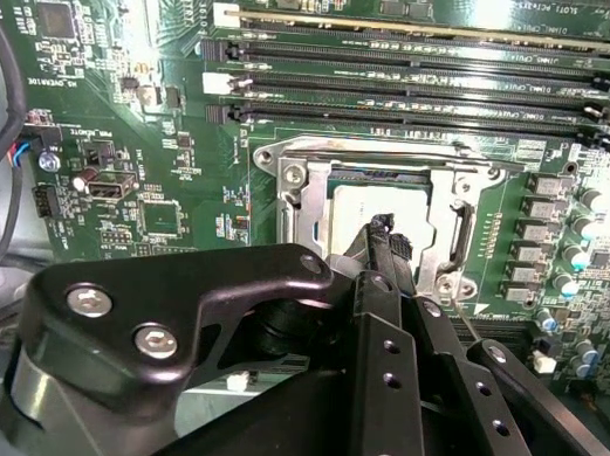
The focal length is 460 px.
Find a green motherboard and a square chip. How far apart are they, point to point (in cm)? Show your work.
Green motherboard: pixel (168, 104), depth ≈ 17.6 cm
Square chip: pixel (59, 18), depth ≈ 16.3 cm
Gap in the image plane ≈ 4.3 cm
Depth gap = 17.6 − 16.3 = 1.3 cm
Total distance = √(gap in the image plane² + depth gap²) = √(4.3² + 1.3²) = 4.5 cm
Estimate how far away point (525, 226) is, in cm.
19.7
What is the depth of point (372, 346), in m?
0.092
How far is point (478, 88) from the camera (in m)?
0.174
